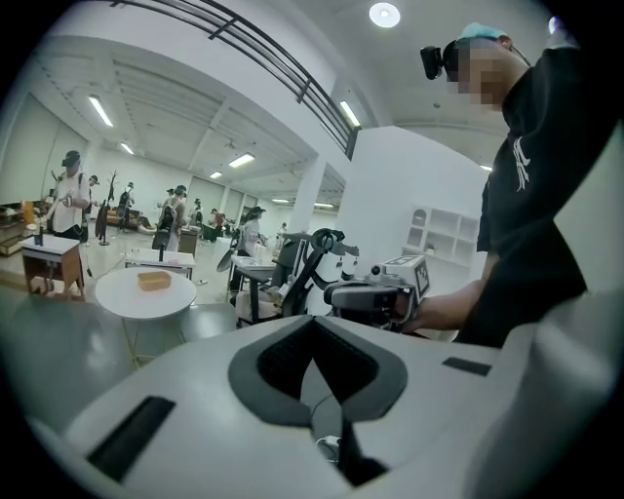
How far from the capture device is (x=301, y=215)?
2216mm

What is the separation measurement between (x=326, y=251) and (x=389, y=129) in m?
3.087

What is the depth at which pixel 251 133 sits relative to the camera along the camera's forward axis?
215.0 cm

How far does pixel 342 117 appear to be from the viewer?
2.490 meters

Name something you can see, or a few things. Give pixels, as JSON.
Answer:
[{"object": "container", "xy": [154, 280]}]

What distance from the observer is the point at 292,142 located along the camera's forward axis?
190.8 centimetres

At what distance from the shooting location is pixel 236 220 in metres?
5.334

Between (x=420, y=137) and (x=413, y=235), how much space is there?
1882 mm

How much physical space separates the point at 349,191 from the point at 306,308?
2.403 meters

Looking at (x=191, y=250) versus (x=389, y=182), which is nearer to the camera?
(x=389, y=182)

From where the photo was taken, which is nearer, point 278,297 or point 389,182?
point 278,297

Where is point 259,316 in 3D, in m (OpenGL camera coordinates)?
(-0.365, -0.494, -0.950)

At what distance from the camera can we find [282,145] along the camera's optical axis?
2482 millimetres

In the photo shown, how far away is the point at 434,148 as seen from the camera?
1.778 m

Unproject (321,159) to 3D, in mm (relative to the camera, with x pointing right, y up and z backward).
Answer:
(158, 1411, -2166)

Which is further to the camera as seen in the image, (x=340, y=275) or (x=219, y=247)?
(x=219, y=247)

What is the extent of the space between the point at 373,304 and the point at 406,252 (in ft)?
7.267

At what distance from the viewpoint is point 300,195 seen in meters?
2.272
